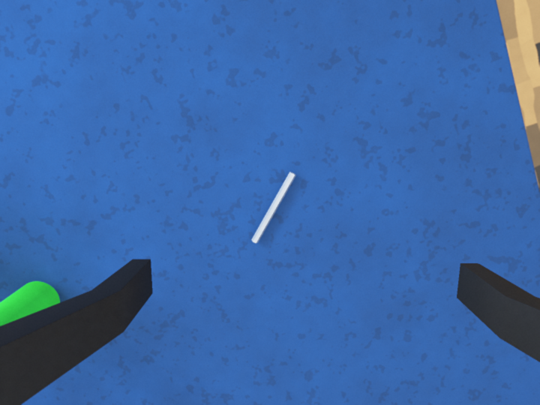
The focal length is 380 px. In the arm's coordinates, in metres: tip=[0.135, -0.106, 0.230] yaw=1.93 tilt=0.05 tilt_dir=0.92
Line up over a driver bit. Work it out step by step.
Driver bit: pixel (274, 207)
Where the gripper would land: (283, 186)
Offset right in the picture ≈ -0.007 m
Offset up in the picture ≈ -0.016 m
Picture right, in the arm's axes = (cos(yaw), sin(yaw)) = (cos(1.93), sin(1.93)) = (-0.352, 0.936)
Picture up, in the arm's axes = (-sin(yaw), cos(yaw)) = (-0.936, -0.352)
Move = offset right × picture right + offset up × picture up = -0.007 × (-0.352, 0.936) + (-0.016) × (-0.936, -0.352) = (0.017, -0.001) m
Goal = tip + move = (0.135, -0.106) + (0.017, -0.001) = (0.152, -0.107) m
Length of the move = √(0.017² + (-0.001)²) = 0.017 m
Already lined up (within 0.02 m)? 0.017 < 0.02, so yes
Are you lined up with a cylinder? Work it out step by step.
Cylinder: pixel (28, 301)
Where the gripper would land: (283, 186)
Offset right in the picture ≈ -0.192 m
Offset up in the picture ≈ -0.084 m
Picture right, in the arm's axes = (cos(yaw), sin(yaw)) = (cos(1.93), sin(1.93)) = (-0.352, 0.936)
Picture up, in the arm's axes = (-sin(yaw), cos(yaw)) = (-0.936, -0.352)
Move = offset right × picture right + offset up × picture up = -0.192 × (-0.352, 0.936) + (-0.084) × (-0.936, -0.352) = (0.146, -0.150) m
Goal = tip + move = (0.135, -0.106) + (0.146, -0.150) = (0.281, -0.256) m
Length of the move = √(0.146² + (-0.150)²) = 0.209 m
Lined up (within 0.02 m)? 0.209 ≥ 0.02, so no
